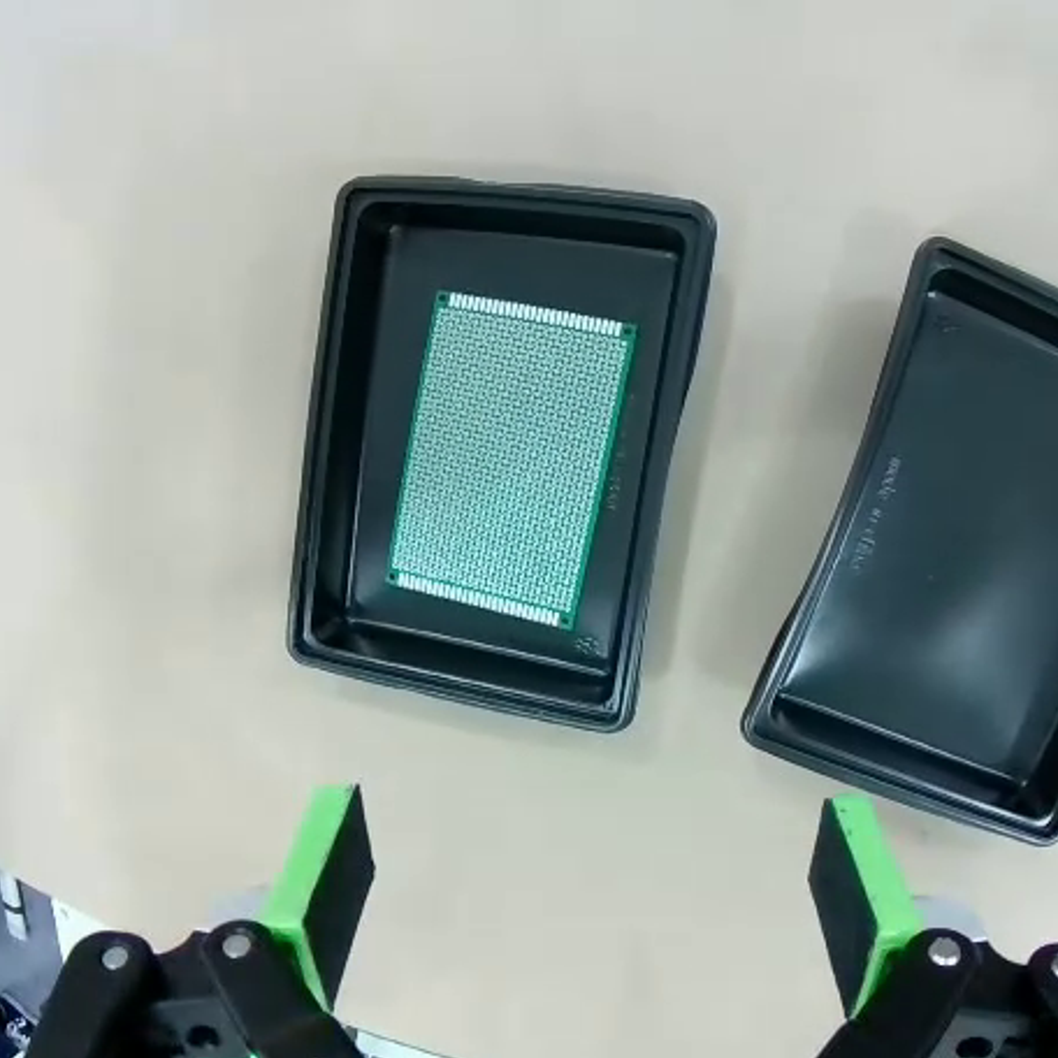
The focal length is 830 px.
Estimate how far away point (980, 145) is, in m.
0.261
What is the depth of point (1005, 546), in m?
0.288
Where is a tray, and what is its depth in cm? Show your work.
Position in the image: (367, 418)
Endpoints: (461, 700), (530, 187)
Apparent size = sqrt((530 - 461)**2 + (700 - 187)**2) = 518 px
Real size ~ 18.9 cm
Distance = focal length * real size / apparent size = 830 * 18.9 / 518 = 30.3 cm
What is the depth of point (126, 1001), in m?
0.088
